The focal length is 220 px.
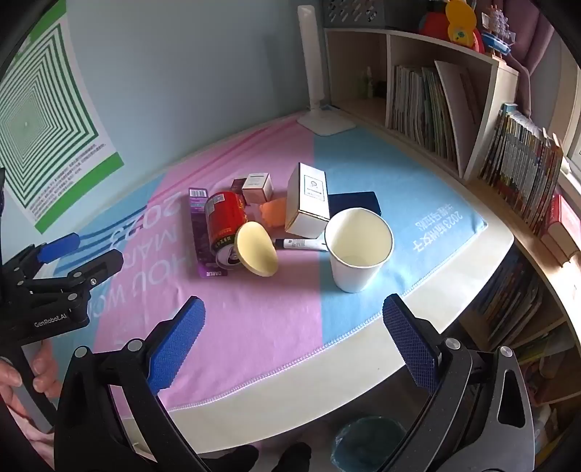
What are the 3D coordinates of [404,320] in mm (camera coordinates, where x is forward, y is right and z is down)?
(82, 47, 35)

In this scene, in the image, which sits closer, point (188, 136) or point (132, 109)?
point (132, 109)

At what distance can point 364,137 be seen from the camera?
49.5 centimetres

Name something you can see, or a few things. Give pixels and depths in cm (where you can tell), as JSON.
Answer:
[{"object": "white paper cup", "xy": [358, 249], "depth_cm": 26.7}, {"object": "bin", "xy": [367, 444]}, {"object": "small tube", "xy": [301, 244], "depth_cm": 31.6}, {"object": "orange wrapper", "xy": [274, 212], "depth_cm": 34.7}, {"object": "yellow lid", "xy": [256, 249], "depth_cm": 28.5}]

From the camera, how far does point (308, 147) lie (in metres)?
0.491

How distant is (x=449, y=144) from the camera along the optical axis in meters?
0.387

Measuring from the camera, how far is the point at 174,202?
44.7cm

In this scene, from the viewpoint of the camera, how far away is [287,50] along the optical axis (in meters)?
0.495

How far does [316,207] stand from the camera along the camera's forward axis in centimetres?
29.6

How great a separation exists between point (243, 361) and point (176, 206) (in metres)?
0.352

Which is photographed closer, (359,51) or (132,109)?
(132,109)

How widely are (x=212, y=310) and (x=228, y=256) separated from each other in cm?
8.0

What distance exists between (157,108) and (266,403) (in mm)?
695

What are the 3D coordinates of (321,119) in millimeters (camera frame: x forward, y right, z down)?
(561, 79, -329)

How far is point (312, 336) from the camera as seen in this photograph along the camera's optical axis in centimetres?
24.7

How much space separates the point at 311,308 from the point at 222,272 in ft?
0.453

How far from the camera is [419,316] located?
0.776 ft

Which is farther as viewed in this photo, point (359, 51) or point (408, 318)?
point (359, 51)
